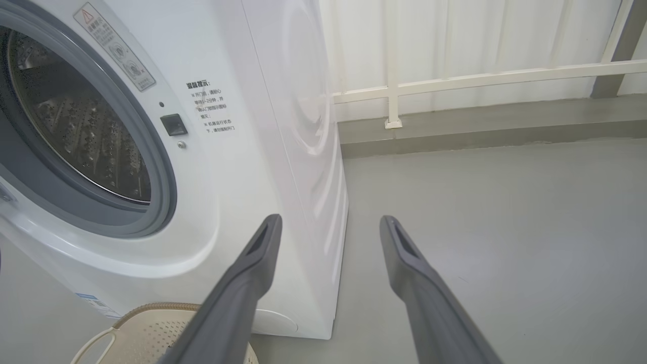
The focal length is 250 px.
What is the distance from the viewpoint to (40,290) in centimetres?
82.2

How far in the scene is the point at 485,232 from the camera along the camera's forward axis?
0.676 meters

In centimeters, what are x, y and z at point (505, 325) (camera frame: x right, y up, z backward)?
(37.0, -25.2, -48.0)

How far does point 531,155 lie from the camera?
908mm

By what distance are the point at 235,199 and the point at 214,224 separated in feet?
0.247

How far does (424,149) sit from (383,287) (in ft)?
2.267

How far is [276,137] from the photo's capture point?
27.9 cm

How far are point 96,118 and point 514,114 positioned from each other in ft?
4.772

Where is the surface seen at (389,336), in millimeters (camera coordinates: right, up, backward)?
(141, -284, -508)

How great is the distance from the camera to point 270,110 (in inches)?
10.47

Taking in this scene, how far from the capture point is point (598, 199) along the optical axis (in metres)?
0.680

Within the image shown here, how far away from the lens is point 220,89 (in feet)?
0.713

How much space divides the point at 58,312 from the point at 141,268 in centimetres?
59.0

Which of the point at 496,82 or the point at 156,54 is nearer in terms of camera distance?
the point at 156,54

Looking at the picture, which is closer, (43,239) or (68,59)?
(68,59)

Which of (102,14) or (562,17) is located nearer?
(102,14)

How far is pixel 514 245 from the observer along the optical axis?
0.624 meters

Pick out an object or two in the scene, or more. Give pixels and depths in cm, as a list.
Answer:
- machine (283,126): 29.6 cm
- white railing (454,80): 102.0 cm
